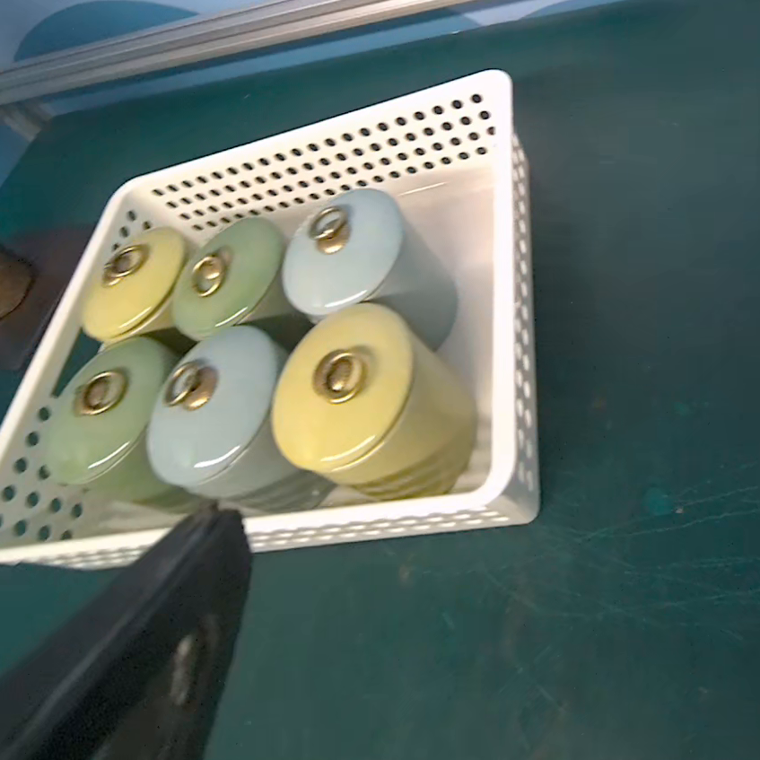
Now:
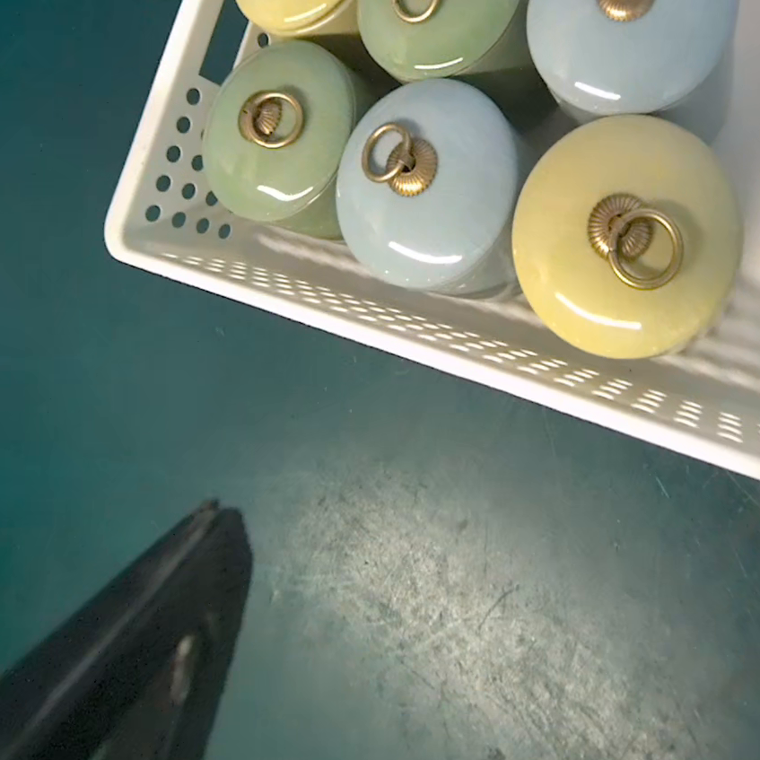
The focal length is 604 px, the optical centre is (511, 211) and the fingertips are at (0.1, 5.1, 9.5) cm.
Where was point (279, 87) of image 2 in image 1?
[108, 369]
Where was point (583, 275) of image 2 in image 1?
[310, 413]
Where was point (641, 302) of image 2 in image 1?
[346, 415]
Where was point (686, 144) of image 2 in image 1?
[377, 313]
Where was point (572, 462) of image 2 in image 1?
[373, 632]
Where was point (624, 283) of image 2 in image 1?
[333, 404]
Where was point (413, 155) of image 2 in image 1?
[199, 378]
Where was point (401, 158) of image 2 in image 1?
[190, 383]
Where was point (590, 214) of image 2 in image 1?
[314, 372]
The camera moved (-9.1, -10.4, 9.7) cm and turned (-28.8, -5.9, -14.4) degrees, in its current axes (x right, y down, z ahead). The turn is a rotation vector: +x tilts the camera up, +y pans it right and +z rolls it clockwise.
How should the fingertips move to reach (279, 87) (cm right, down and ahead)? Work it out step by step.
Match in image 1: (108, 369)
Lens distortion: small, but non-square pixels can throw off triangulation
Estimated depth ≈ 26.5 cm
Right of the camera ≈ -10.2 cm
Down from the camera ≈ -5.1 cm
Offset = (right, down, depth) - fingertips = (-10.2, -5.1, 26.5) - (0.1, 5.1, 9.5) = (-10.3, -10.2, 17.0) cm
Between the fingers? no
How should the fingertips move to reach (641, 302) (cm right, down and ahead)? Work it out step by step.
Match in image 1: (346, 415)
Lens distortion: small
Corrected for the turn = (346, 415) rotated by (28.8, 5.9, 14.4) degrees = (409, 67)
Parallax in y = 67 - 302 = -235 px
Pixels from centre = 67 - 211 = -144 px
Depth = (focal length · move down - pixels from centre · move ahead) / parallax = (604 · (-10.4) - (-144) · 9.7) / (-235) = (-6281.6 - (-1396.8)) / (-235) = -4884.8 / (-235) = 20.8 cm
Right of the camera ≈ 4.5 cm
Down from the camera ≈ 2.9 cm
Offset = (right, down, depth) - fingertips = (4.5, 2.9, 20.8) - (0.1, 5.1, 9.5) = (4.4, -2.2, 11.3) cm
Between the fingers? no
